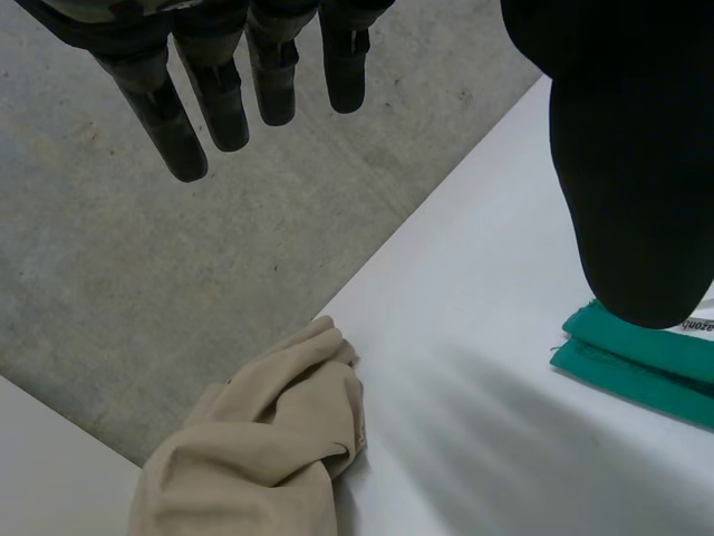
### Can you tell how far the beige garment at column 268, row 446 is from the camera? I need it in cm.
Somewhere near 28.6 centimetres.

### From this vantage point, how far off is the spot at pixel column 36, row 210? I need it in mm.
Somewhere near 583 millimetres.

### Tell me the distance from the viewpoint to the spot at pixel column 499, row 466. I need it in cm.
24.2 centimetres, roughly.

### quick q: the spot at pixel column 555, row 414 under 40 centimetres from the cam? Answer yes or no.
Yes.

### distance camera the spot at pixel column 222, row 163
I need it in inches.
The camera is 25.1 inches from the spot at pixel column 222, row 163.

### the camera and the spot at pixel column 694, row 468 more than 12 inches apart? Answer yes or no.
No.

